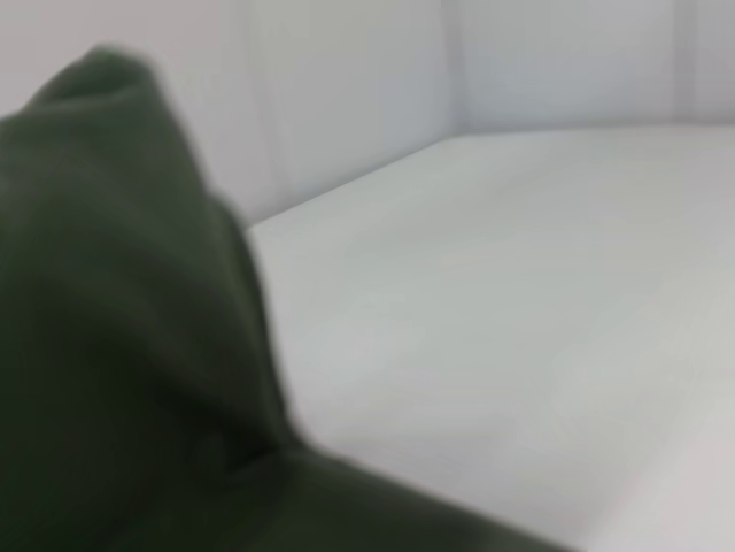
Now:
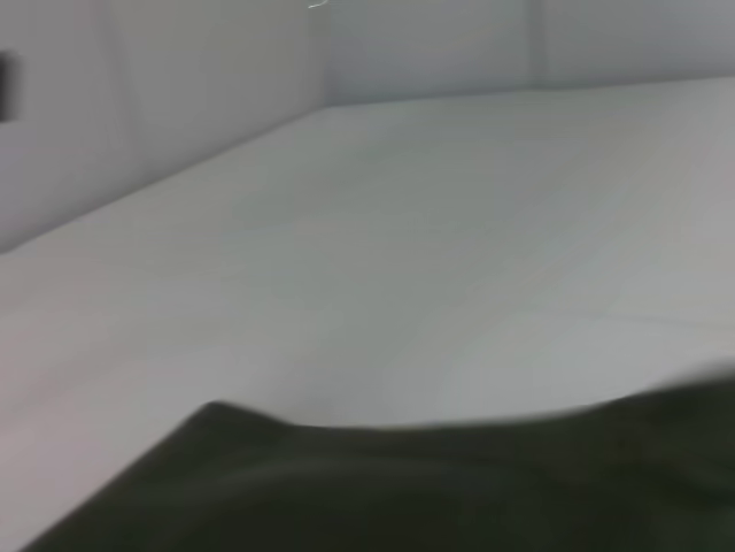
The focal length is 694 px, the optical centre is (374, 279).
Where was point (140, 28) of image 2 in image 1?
[301, 53]
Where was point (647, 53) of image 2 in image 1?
out of view
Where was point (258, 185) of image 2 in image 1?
[406, 209]
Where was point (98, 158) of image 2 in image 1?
[254, 176]
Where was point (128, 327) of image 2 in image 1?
[286, 349]
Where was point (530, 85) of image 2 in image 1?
[697, 112]
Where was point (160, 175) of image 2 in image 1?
[309, 194]
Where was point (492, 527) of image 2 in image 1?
out of view
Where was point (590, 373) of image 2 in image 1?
out of view
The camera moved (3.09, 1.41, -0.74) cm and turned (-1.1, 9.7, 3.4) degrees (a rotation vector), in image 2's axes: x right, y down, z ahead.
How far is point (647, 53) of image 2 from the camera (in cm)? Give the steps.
In image 1: out of view, so can't triangulate
Estimated depth: about 86.1 cm
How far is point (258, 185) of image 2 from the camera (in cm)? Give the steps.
In image 1: (406, 209)
Lens distortion: small
Without the rotation = (406, 209) rotated by (1.1, -9.7, -3.4) degrees = (283, 197)
Disparity in x = 283 - 258 = 25 px
Pixels from centre = 283 - 374 = -91 px
Depth = (focal length * move right - pixels from centre * move ahead) / disparity = (694 * 3.09 - (-91) * (-0.74)) / 25 = (2144.46 - 67.34) / 25 = 2077.12 / 25 = 83.1 cm
